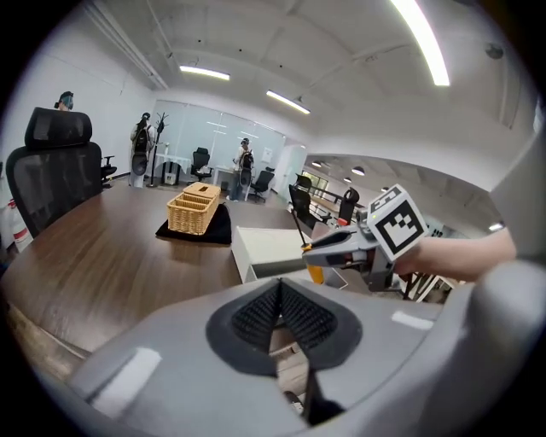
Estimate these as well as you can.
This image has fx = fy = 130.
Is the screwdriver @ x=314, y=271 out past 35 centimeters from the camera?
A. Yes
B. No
B.

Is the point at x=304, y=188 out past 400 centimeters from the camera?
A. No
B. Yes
A.

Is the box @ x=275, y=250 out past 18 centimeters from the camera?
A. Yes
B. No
A.

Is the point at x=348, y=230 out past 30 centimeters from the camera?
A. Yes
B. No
B.

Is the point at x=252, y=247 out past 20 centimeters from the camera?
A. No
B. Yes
B.

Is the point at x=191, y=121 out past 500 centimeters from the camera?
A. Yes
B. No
B.

